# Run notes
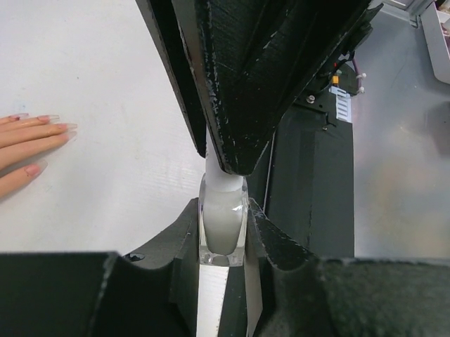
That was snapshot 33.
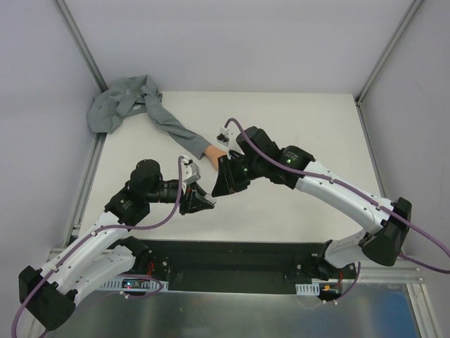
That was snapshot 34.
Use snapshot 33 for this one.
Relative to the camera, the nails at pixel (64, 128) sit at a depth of 343 mm.
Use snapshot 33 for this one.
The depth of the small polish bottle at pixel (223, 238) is 114 mm.
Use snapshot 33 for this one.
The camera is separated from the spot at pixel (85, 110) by 366 mm.
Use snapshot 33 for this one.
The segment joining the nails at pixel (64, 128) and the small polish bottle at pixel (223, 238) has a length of 317 mm.
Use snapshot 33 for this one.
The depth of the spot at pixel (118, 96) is 385 mm.
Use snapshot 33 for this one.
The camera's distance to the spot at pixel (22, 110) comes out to 345 mm.
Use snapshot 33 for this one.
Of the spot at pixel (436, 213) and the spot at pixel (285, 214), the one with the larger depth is the spot at pixel (436, 213).
